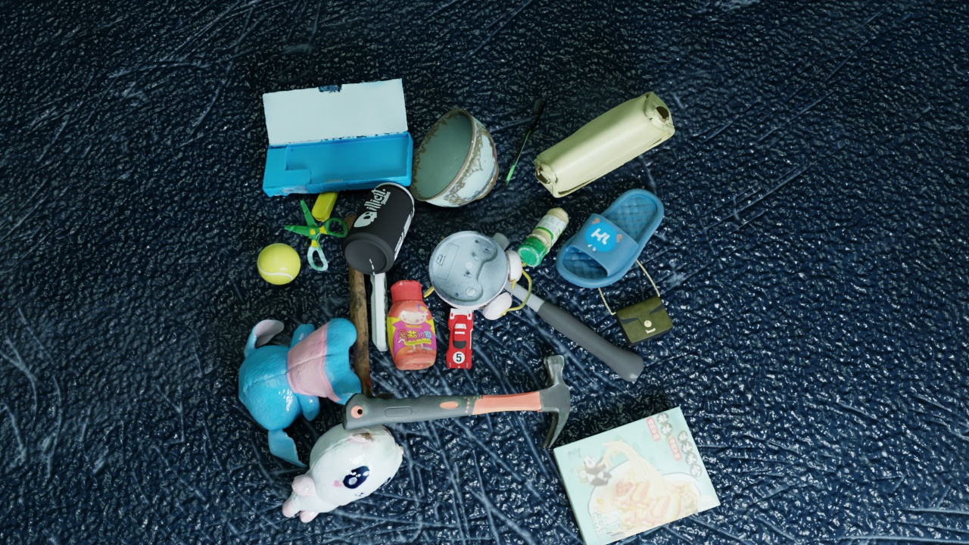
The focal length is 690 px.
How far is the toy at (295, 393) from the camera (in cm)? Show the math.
Opposite edges: (304, 323), (304, 467)
True span parallel to the image plane ≈ 20.9 cm
Apparent span = 467 - 323 = 144 px
Distance = focal length * true span / apparent span = 690 * 20.9 / 144 = 100.1 cm
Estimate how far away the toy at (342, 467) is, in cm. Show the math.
Opposite edges: (282, 512), (392, 436)
True span parallel to the image plane ≈ 18.6 cm
Apparent span = sqrt((392 - 282)^2 + (512 - 436)^2) = 134 px
Distance = focal length * true span / apparent span = 690 * 18.6 / 134 = 95.8 cm
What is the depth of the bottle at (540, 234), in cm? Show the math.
Opposite edges: (564, 210), (523, 265)
True span parallel to the image plane ≈ 10.7 cm
Apparent span = sqrt((564 - 523)^2 + (265 - 210)^2) = 69 px
Distance = focal length * true span / apparent span = 690 * 10.7 / 69 = 107.0 cm
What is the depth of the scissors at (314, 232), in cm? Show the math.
Opposite edges: (320, 194), (320, 271)
True span parallel to the image plane ≈ 12.4 cm
Apparent span = 271 - 194 = 77 px
Distance = focal length * true span / apparent span = 690 * 12.4 / 77 = 111.1 cm
